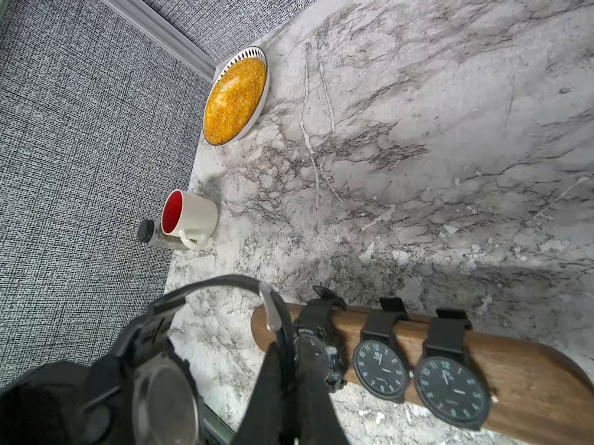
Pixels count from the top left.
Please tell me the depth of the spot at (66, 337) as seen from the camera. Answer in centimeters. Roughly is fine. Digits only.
52
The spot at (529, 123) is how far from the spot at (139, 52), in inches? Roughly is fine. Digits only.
31
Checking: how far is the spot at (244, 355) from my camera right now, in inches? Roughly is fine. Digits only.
16
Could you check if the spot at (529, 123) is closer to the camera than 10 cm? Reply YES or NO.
NO
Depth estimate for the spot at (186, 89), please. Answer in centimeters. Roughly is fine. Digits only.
71
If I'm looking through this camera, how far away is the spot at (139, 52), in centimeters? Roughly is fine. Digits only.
60
